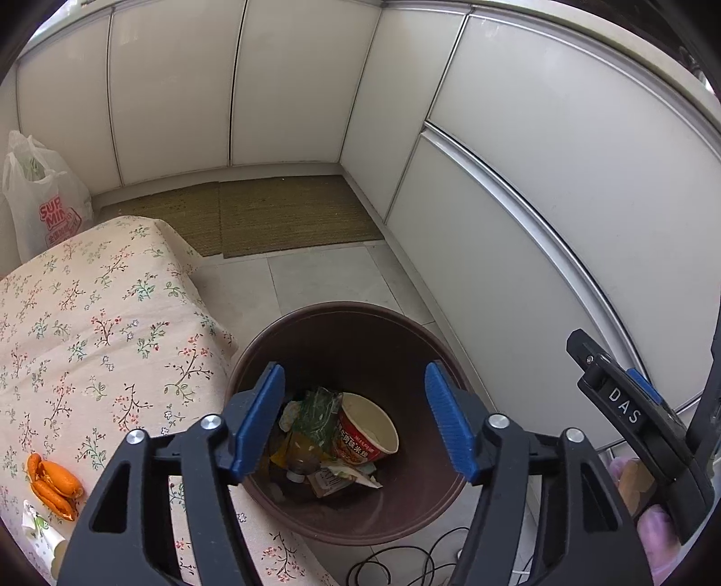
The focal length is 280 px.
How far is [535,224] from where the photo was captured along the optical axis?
1.182 feet

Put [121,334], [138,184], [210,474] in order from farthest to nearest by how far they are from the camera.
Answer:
[138,184] > [121,334] > [210,474]

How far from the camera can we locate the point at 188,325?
11.05 inches

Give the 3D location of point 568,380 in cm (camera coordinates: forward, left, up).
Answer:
(33.2, -33.8, -13.1)

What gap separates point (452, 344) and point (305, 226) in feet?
1.742

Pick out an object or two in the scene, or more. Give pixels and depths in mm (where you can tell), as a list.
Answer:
- cabinets [289,84]: 640 mm
- torn flat wrapper [344,473]: 352 mm
- floral tablecloth [99,323]
- crumpled paper scrap [38,527]

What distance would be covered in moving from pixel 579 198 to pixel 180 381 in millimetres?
548

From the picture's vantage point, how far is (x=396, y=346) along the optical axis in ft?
1.110

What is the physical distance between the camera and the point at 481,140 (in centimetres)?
40.9

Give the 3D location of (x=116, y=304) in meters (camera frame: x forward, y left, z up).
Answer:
(0.259, 0.309, -0.008)

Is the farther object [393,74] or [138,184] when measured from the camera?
[138,184]

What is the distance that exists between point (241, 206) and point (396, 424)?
0.765 m

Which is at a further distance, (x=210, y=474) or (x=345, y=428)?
(x=345, y=428)

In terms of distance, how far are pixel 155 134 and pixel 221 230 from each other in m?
0.404

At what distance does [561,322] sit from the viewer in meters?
0.341

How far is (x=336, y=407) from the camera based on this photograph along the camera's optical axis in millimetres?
423

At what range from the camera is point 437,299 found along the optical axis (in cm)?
61.7

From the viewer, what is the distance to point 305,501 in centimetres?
36.0
